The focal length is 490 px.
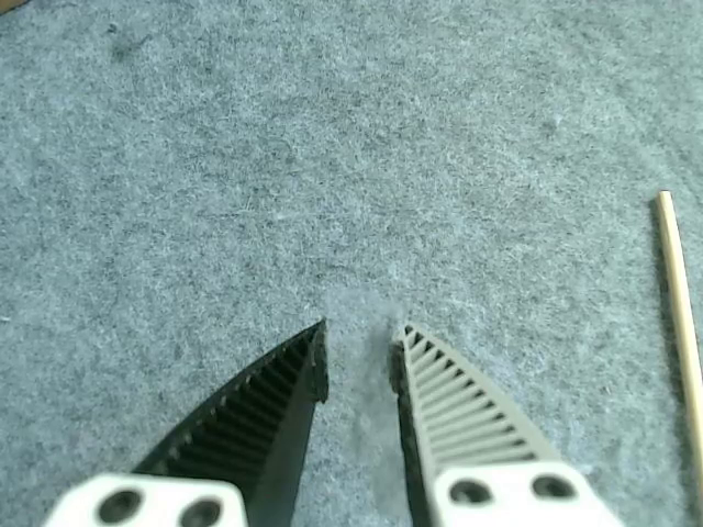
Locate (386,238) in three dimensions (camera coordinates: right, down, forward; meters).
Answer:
(0.013, -0.010, 0.187)

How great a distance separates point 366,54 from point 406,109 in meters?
0.03

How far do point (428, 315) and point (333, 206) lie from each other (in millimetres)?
55

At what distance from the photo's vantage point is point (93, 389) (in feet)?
0.58

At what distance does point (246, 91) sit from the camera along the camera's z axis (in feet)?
0.66

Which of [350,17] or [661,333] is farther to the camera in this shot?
[350,17]

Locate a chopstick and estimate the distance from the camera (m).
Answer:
[681,320], 0.175 m

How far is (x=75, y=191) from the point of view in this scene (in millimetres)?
192

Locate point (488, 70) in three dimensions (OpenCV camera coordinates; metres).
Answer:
(0.056, -0.078, 0.201)

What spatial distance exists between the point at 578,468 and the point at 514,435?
0.325 ft

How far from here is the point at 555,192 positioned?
0.621 ft

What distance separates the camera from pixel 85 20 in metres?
0.21

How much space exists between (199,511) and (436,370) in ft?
0.19

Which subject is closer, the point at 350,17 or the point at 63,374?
the point at 63,374

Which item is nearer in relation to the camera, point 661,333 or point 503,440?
point 503,440

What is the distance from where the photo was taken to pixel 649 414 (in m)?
0.17

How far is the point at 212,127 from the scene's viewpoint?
198mm

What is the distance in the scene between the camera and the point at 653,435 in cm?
16.9
